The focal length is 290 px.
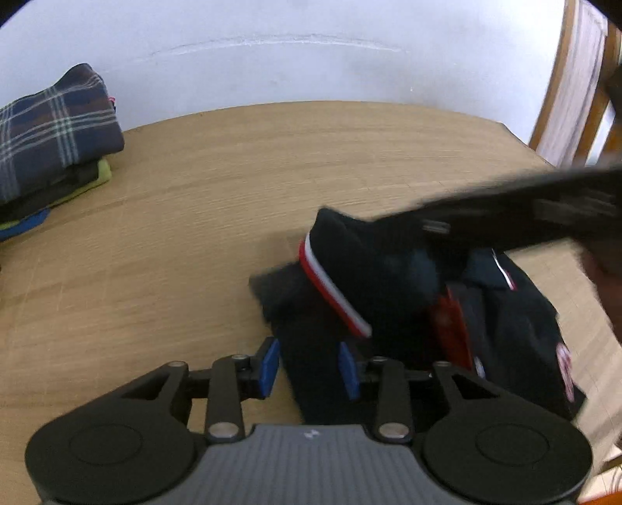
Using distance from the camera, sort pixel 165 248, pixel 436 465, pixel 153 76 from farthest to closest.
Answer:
pixel 153 76 > pixel 165 248 > pixel 436 465

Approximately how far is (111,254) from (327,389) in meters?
0.28

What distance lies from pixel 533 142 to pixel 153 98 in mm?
1347

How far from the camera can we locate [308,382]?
0.611 ft

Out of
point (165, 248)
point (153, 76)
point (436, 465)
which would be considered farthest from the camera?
point (153, 76)

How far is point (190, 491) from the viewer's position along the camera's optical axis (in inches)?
1.53

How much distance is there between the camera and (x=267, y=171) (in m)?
0.38

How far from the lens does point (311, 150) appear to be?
1.400 feet

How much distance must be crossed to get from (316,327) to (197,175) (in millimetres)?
298

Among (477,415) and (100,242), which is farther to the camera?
(100,242)

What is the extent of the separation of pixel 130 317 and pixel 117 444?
0.705 feet

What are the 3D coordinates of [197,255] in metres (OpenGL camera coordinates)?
(-0.112, 0.019, -0.279)

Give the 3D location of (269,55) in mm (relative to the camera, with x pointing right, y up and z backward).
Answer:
(-89, 487, -511)

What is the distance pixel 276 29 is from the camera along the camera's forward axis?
1.527ft

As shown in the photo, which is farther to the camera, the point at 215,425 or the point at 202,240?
the point at 202,240

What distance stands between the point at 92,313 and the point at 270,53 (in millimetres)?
613

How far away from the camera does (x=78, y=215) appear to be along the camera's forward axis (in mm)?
321

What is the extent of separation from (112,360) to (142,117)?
57.3 centimetres

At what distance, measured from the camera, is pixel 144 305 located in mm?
237

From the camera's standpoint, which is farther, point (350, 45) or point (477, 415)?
point (350, 45)

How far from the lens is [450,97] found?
69.5 cm

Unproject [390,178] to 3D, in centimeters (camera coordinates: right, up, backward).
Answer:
(11.4, 13.5, -38.2)

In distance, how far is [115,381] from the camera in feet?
0.60
